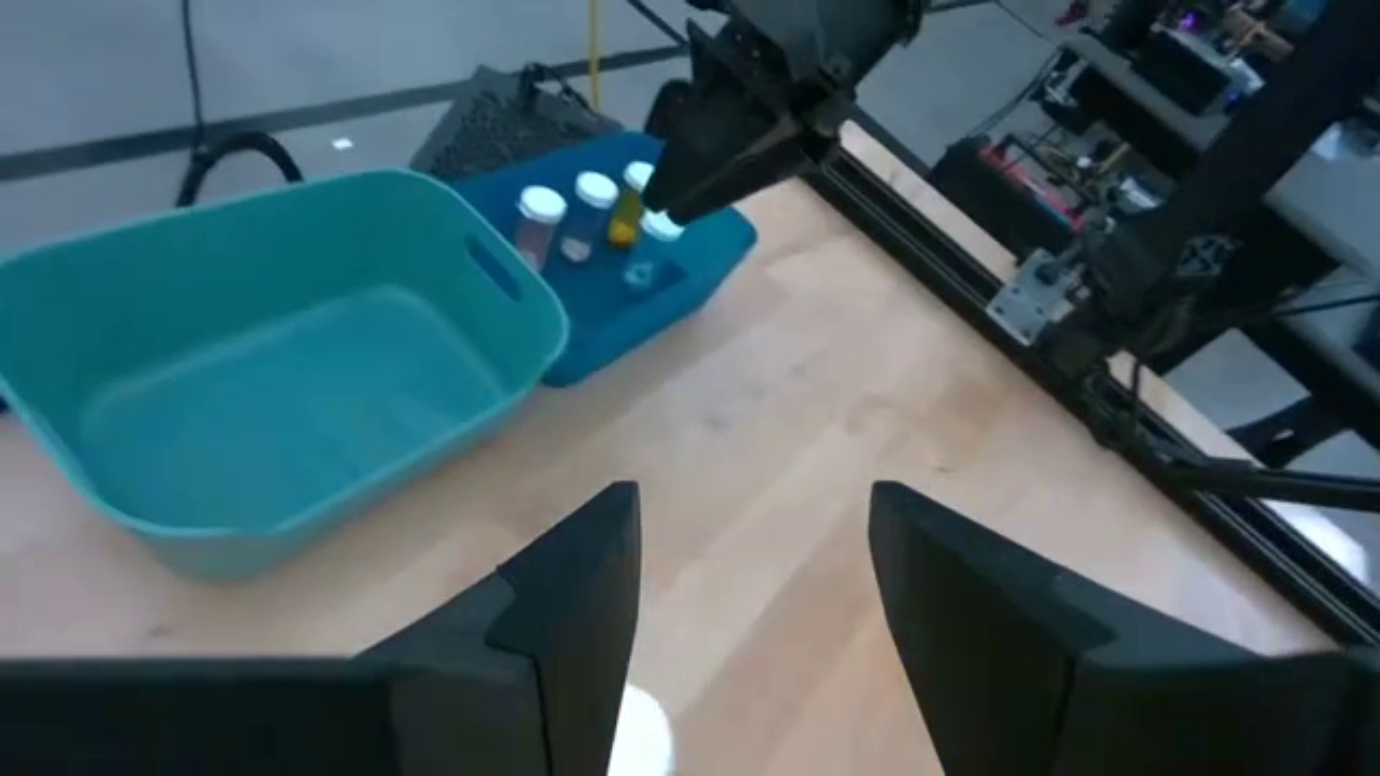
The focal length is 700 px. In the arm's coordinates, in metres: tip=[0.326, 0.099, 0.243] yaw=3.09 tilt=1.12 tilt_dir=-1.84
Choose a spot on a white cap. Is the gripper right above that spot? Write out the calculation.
White cap: at (637, 731)
Spot straight below the gripper: below the picture
Gap right in the picture ≈ 0.067 m
Gap up in the picture ≈ 0.039 m
Picture right, in the arm's axes = (cos(yaw), sin(yaw)) = (cos(3.09), sin(3.09)) = (-0.999, 0.052)
Picture up, in the arm's axes = (-sin(yaw), cos(yaw)) = (-0.052, -0.999)
Move = gap right * picture right + gap up * picture up = 0.067 * (-0.999, 0.052) + 0.039 * (-0.052, -0.999) = (-0.069, -0.035) m
New position = tip + move = (0.326, 0.099) + (-0.069, -0.035) = (0.257, 0.064) m
Distance to move = sqrt((-0.069)^2 + (-0.035)^2) = 0.077 m
Lined up (within 0.02 m)? 0.077 >= 0.02, so no
